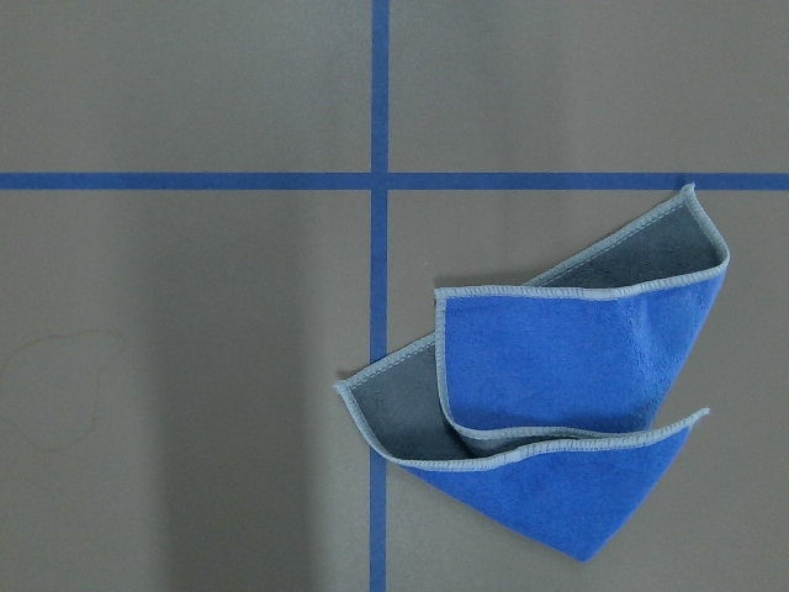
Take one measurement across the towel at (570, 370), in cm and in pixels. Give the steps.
Real span ≈ 21.3 cm
Endpoints: (443, 490), (717, 233)
Span in pixels = √((717 - 443)² + (490 - 233)²) = 376 px
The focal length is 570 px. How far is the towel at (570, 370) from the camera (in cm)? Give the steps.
Depth = focal length × real span / span in pixels = 570 × 21.3 / 376 = 32.3 cm
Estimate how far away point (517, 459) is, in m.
0.318
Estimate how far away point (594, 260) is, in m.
0.336
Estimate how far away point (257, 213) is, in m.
0.337
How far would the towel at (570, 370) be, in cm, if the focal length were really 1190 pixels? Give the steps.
Depth = focal length × real span / span in pixels = 1190 × 21.3 / 376 = 67.4 cm
